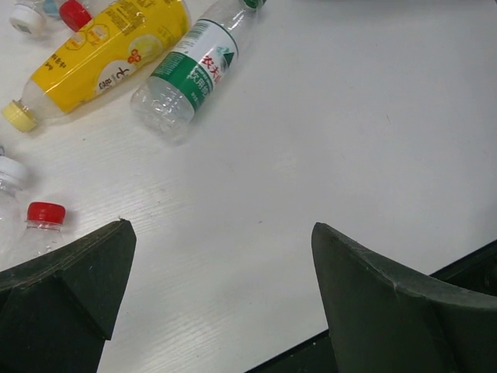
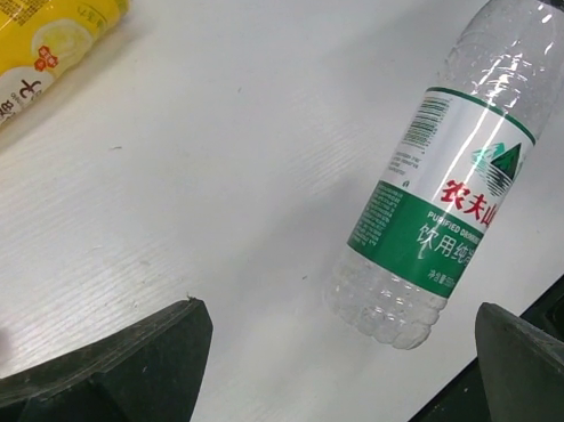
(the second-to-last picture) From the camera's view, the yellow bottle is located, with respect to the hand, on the left.
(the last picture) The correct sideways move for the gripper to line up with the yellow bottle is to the left.
